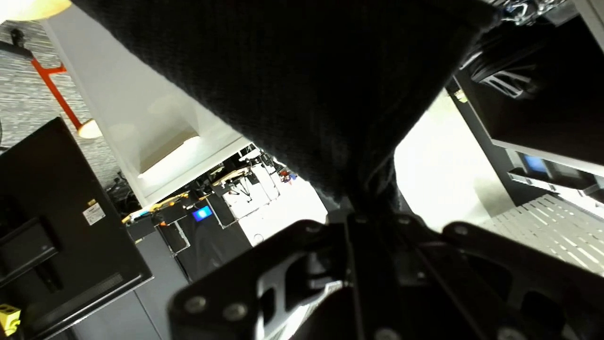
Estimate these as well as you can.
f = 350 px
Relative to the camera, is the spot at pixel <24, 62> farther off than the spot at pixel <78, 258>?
yes
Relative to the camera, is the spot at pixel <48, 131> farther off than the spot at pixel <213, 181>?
no
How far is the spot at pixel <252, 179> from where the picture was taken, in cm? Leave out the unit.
546
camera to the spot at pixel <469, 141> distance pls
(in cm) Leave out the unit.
522
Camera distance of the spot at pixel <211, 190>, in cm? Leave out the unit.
548
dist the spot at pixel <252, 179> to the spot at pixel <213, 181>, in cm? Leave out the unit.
61
